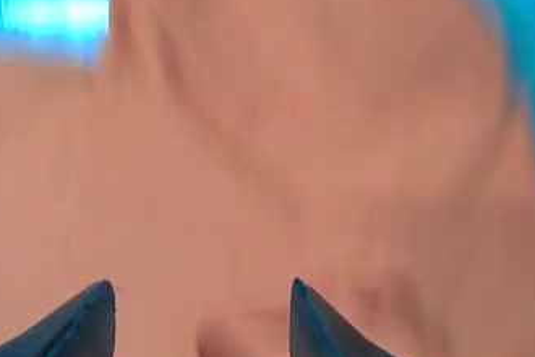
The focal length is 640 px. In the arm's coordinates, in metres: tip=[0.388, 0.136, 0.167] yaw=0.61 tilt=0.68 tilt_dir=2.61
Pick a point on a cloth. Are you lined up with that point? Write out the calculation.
Cloth: pixel (300, 107)
Spot straight below the gripper: (321, 174)
Offset right in the picture: about -0.011 m
Offset up in the picture: about 0.030 m
Picture right, in the arm's axes = (cos(yaw), sin(yaw)) = (cos(0.61), sin(0.61)) = (0.820, 0.573)
Picture up, in the arm's axes = (-sin(yaw), cos(yaw)) = (-0.573, 0.820)
Move = offset right * picture right + offset up * picture up = -0.011 * (0.820, 0.573) + 0.030 * (-0.573, 0.820) = (-0.026, 0.018) m
Goal = tip + move = (0.388, 0.136) + (-0.026, 0.018) = (0.362, 0.154) m
Length of the move = sqrt((-0.026)^2 + 0.018^2) = 0.032 m
Lined up (within 0.02 m)? 0.032 >= 0.02, so no
